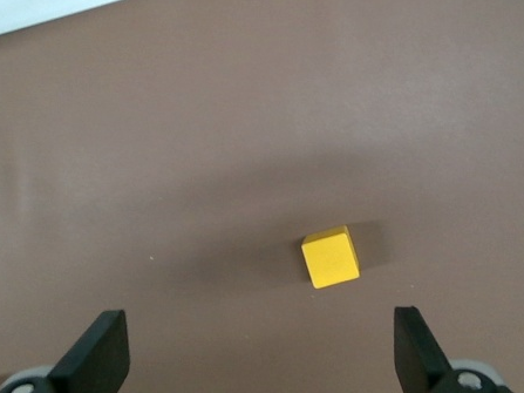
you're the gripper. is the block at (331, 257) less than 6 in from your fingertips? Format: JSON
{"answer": false}

